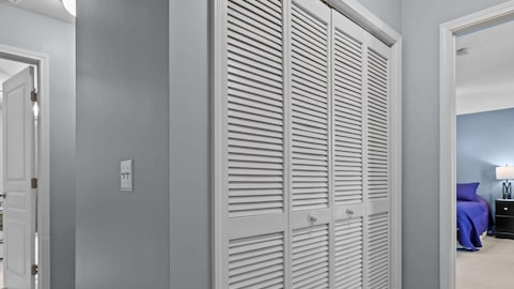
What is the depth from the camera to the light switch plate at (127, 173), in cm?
134.9
